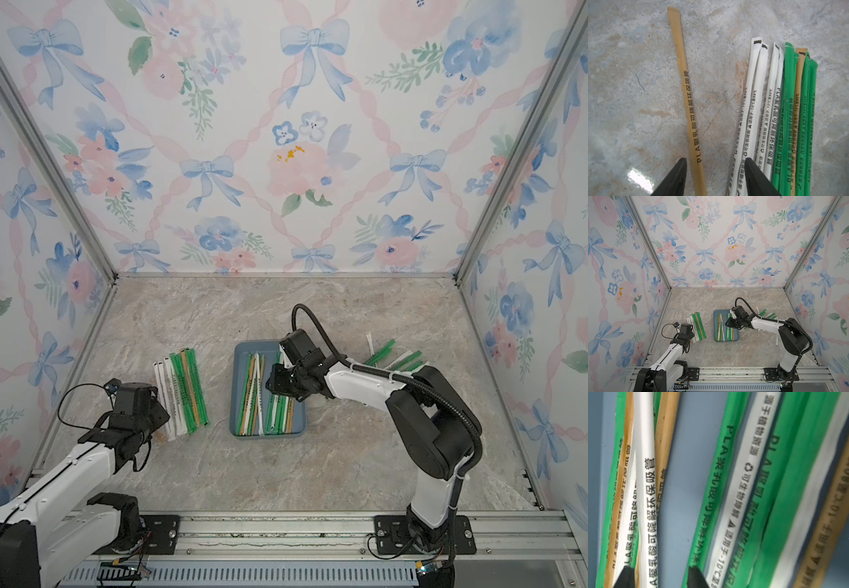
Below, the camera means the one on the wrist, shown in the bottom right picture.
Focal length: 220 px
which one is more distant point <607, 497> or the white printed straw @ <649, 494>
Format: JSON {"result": "point <607, 497>"}
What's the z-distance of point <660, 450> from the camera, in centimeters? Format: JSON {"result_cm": 13.0}
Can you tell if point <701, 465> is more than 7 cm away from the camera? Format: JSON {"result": true}
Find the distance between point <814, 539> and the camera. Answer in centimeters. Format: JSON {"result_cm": 11.6}
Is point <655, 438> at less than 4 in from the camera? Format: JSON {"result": false}
